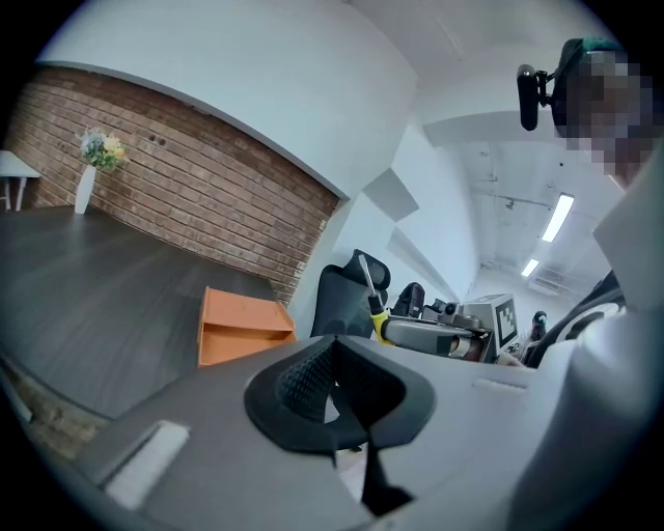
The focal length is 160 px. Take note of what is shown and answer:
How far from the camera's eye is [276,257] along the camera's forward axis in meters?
0.920

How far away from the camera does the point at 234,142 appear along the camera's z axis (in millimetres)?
605

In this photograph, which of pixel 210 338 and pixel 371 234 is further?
pixel 371 234

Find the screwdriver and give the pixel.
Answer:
[372, 294]

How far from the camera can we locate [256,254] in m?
0.850

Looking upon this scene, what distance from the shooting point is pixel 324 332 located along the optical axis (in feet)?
2.662

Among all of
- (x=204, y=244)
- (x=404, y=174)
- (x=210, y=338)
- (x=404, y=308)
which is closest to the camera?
(x=210, y=338)

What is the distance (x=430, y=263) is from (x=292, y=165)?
1759 millimetres

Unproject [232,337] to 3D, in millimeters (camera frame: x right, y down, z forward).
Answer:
(-258, 191, 340)

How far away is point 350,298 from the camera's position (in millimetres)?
886

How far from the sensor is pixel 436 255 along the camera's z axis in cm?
173.8

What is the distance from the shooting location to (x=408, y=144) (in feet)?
2.501

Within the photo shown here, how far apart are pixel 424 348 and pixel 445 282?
9.001 feet

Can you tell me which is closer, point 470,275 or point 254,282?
point 254,282

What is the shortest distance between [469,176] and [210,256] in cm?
345.3

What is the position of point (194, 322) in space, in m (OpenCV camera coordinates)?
(-0.360, 0.152, 0.313)

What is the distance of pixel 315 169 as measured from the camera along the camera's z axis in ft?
2.463

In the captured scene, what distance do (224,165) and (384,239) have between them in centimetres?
107.3
